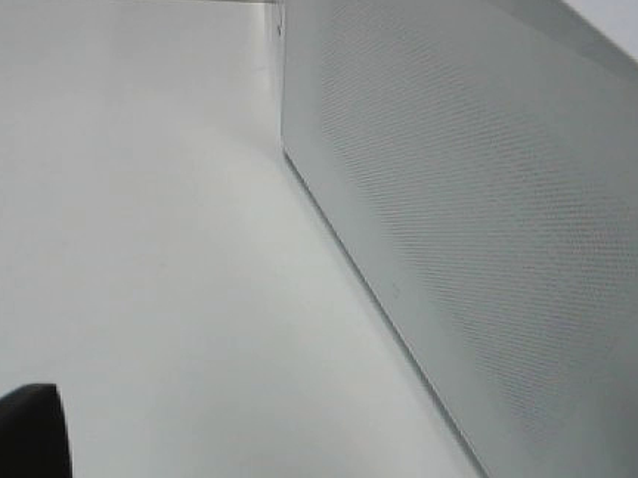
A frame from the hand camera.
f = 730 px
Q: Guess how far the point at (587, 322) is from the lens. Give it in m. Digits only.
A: 0.261
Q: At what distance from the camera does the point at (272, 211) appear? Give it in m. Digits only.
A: 0.502
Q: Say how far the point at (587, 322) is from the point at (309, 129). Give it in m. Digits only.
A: 0.260
